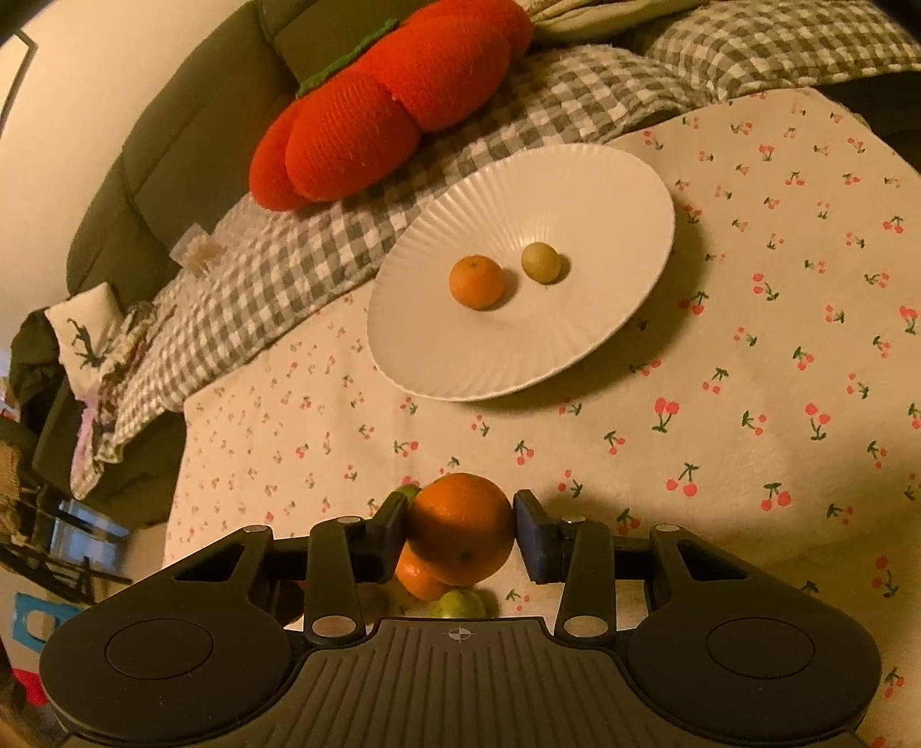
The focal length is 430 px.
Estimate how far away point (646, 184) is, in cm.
21.3
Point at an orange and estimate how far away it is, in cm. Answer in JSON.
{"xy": [460, 526], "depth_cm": 12.2}
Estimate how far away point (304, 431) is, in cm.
34.1
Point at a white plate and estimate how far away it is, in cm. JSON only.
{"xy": [604, 190], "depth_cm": 24.5}
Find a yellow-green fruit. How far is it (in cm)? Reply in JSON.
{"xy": [540, 262], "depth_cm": 25.6}
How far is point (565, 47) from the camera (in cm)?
36.8
